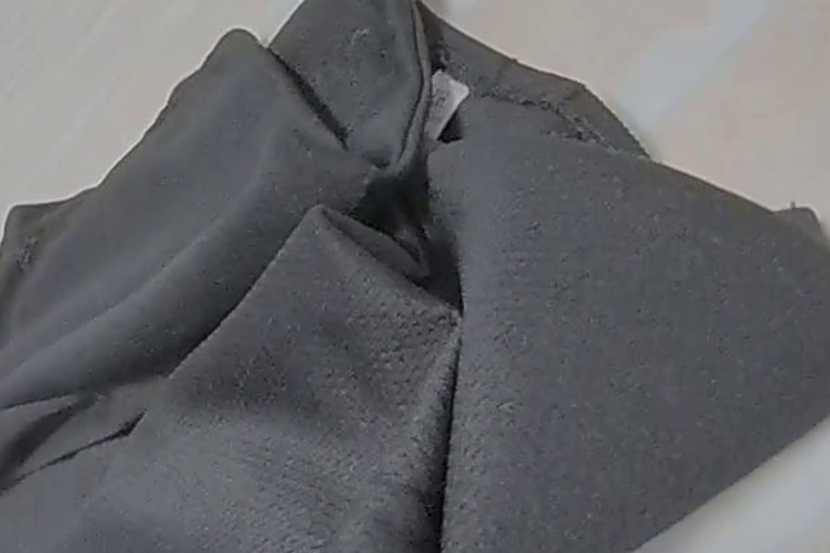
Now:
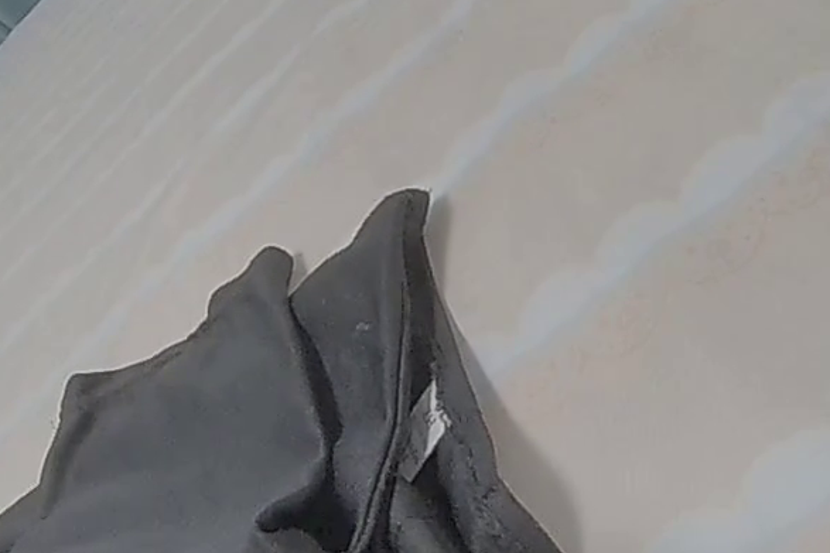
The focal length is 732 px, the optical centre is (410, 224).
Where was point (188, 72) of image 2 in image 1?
out of view
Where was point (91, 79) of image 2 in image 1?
[10, 28]
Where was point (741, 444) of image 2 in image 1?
out of view
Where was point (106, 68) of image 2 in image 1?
[27, 12]
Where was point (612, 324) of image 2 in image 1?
[756, 72]
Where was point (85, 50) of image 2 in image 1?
[2, 6]
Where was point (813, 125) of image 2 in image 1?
out of view
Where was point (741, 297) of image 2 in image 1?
out of view
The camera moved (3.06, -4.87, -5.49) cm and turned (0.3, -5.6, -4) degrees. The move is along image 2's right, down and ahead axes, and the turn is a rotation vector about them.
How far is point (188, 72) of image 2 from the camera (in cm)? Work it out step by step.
Match in image 1: out of view, so can't triangulate
Depth by eye ≈ 47.9 cm
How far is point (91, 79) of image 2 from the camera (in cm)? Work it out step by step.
Match in image 1: (10, 28)
Lens distortion: too large to triangulate
Depth by eye ≈ 64.8 cm
